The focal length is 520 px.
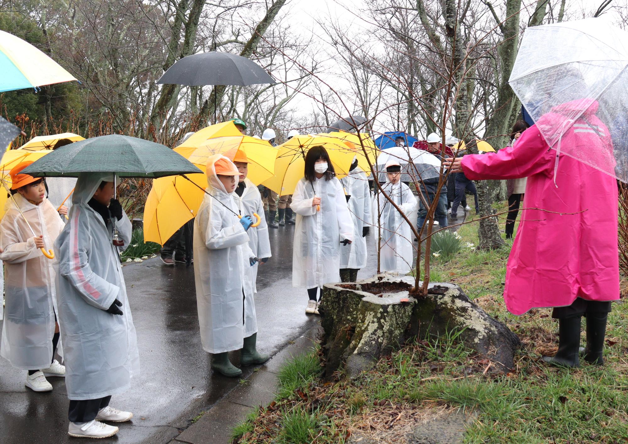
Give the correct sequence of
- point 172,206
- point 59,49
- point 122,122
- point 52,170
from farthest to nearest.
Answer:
1. point 59,49
2. point 122,122
3. point 172,206
4. point 52,170

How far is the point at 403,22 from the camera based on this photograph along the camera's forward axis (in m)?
11.4

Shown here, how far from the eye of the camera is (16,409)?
3.82m

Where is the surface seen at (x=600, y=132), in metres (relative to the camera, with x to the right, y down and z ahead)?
(1.77, -0.55, 3.22)

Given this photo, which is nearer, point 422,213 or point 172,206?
point 172,206

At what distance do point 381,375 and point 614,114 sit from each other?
220cm

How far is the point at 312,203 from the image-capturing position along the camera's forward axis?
19.0 feet

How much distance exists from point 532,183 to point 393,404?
175 centimetres

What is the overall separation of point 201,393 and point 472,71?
11.7m

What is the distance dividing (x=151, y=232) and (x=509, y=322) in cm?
326

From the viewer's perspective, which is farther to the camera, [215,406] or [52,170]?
[215,406]

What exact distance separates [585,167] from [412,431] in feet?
6.48

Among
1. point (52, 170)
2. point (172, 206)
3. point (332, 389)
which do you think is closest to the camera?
point (52, 170)

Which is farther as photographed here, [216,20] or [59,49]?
[59,49]

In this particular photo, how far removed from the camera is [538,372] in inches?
137

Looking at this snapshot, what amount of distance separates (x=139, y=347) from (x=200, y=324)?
118 centimetres

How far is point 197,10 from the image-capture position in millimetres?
10977

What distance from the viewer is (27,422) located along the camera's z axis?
3631 millimetres

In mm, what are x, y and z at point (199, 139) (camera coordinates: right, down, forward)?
(-1137, -820, 5156)

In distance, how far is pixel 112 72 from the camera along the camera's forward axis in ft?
55.2

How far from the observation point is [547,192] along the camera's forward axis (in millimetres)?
3416

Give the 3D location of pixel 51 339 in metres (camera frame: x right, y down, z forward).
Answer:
(-2.10, 0.94, 4.18)

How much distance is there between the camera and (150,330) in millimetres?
5605
